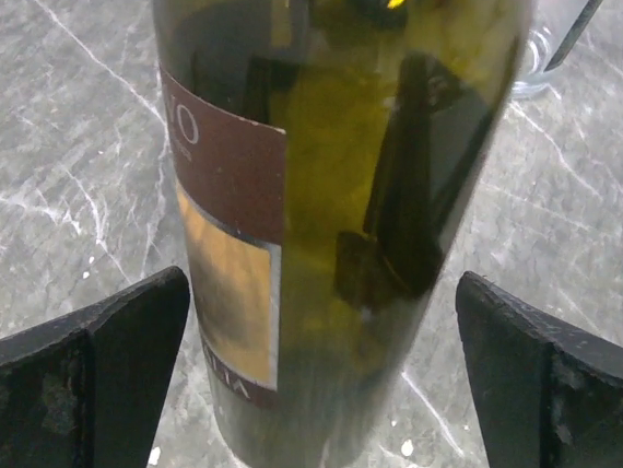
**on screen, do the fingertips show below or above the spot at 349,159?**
below

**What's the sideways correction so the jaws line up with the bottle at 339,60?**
0.006m to the right

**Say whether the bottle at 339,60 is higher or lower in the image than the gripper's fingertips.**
higher

